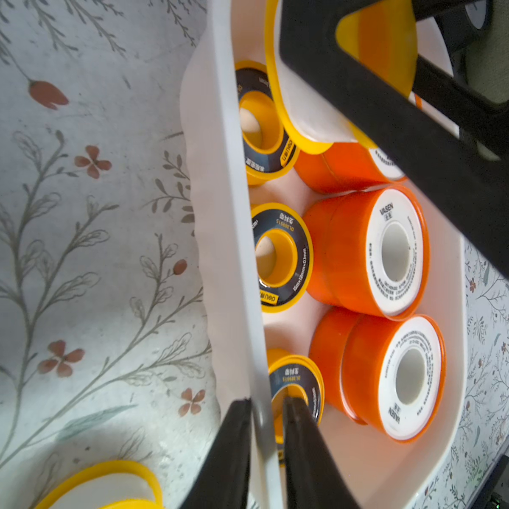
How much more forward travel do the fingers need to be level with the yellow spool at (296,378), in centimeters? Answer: Roughly 4.4 cm ahead of the tips.
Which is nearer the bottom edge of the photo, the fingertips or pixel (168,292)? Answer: The fingertips are nearer the bottom of the photo than pixel (168,292).
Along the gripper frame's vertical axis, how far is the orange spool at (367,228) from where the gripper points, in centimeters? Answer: The gripper should go 3.3 cm up.
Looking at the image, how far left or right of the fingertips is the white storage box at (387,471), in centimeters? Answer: 6.3 cm to the right.
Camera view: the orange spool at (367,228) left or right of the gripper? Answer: Easy: right.
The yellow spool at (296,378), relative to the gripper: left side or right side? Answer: Looks like right.
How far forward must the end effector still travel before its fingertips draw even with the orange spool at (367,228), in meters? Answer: About 0.071 m, forward only.
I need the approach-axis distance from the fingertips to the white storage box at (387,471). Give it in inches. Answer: 1.1 in more.
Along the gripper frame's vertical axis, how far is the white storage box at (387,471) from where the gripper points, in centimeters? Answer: Move 8.9 cm down.
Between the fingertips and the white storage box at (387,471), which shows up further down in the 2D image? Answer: The white storage box at (387,471) is further down in the 2D image.
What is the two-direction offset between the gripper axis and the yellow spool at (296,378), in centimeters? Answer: You'd move 1.1 cm to the right and 3.7 cm down.
